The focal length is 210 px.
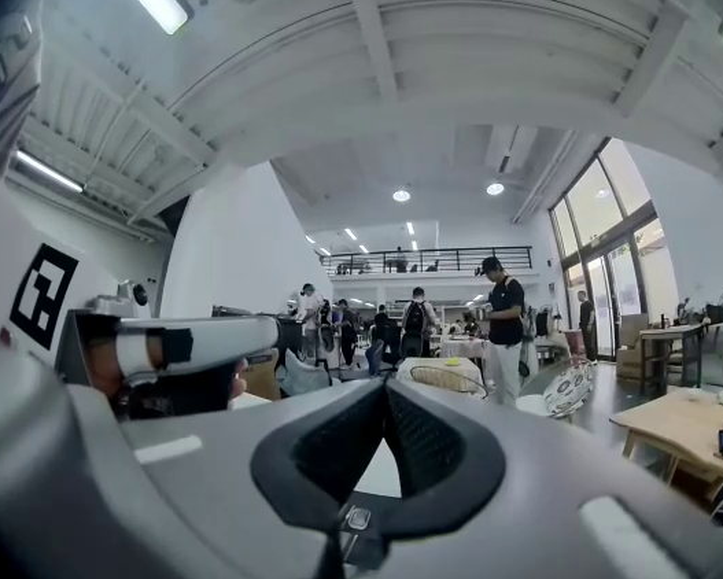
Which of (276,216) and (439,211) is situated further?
(439,211)

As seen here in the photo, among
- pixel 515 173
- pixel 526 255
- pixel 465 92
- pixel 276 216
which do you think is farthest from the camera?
pixel 526 255

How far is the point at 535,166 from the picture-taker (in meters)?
3.668

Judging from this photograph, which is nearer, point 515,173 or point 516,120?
point 516,120

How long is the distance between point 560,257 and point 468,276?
8.828ft

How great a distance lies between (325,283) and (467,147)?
506.7 cm

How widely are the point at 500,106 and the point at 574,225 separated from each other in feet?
16.159

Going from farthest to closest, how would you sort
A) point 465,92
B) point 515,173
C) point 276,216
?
point 515,173 → point 276,216 → point 465,92

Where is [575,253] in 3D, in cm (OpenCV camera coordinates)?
(509.7, -82.3, 340.9)

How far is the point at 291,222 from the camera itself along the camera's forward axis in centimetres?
378.5

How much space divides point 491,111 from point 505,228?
232.15 inches

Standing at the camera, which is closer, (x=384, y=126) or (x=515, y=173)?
(x=384, y=126)

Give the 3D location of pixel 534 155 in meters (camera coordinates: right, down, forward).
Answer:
(4.213, -3.319, 3.490)

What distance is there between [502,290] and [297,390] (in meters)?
1.958

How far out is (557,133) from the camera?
2.571 m

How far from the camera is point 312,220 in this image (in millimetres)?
7362

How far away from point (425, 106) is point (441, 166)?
15.681ft

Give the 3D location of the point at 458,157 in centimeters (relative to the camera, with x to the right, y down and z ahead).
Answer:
(249.3, -348.2, 444.6)

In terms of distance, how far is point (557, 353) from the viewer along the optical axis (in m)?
3.620

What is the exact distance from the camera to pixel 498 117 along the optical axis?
95.1cm

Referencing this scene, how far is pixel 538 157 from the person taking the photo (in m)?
3.459

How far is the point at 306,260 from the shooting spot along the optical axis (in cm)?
435.5

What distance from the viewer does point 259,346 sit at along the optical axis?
12.4 centimetres
